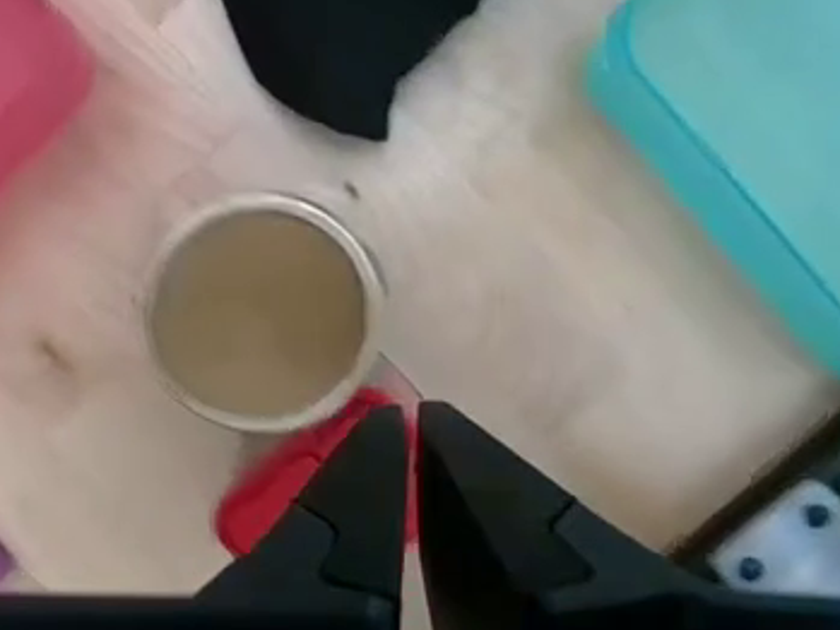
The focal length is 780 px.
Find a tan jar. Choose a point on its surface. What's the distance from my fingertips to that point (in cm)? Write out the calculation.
Where the fingertips would meet: pixel (406, 430), depth: about 10.9 cm
Tan jar: pixel (263, 313), depth: about 18.6 cm
Ahead = object depth - fingertip depth = 18.6 - 10.9 = 7.7 cm
Right of the fingertips: about -2.7 cm
Down from the fingertips: about -1.5 cm
Total distance = sqrt(ahead^2 + right^2 + down^2) = sqrt(7.7^2 + (-2.7)^2 + (-1.5)^2) = 8.3 cm
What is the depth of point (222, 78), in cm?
28.6
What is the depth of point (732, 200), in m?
0.24
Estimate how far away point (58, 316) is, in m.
0.30
